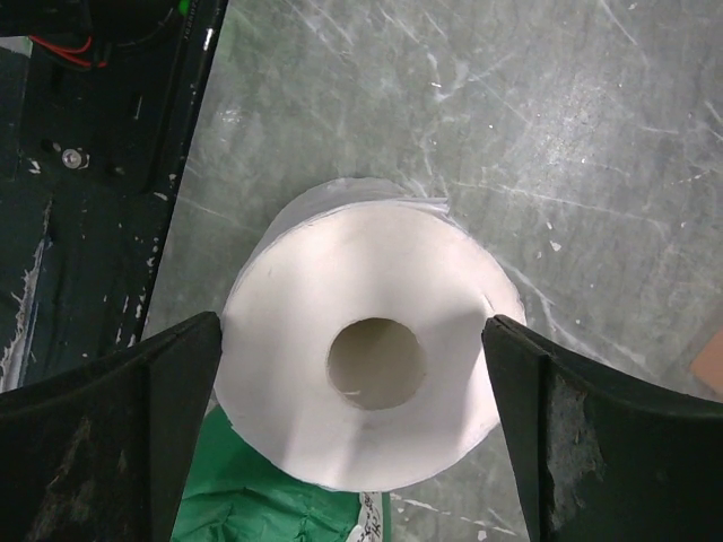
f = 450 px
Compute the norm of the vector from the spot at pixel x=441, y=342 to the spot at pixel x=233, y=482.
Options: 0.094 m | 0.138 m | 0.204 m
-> 0.094 m
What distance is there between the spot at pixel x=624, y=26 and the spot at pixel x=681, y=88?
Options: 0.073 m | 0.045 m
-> 0.045 m
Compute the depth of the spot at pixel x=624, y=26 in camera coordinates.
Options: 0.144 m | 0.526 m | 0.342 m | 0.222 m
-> 0.222 m
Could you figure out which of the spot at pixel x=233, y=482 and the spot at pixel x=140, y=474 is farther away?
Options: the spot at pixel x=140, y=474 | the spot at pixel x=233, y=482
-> the spot at pixel x=233, y=482
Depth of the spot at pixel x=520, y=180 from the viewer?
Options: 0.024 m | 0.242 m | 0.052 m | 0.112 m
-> 0.242 m
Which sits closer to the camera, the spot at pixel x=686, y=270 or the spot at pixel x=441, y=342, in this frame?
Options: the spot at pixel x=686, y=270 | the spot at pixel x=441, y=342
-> the spot at pixel x=441, y=342
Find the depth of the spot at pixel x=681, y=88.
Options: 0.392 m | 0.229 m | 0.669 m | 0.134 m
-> 0.229 m
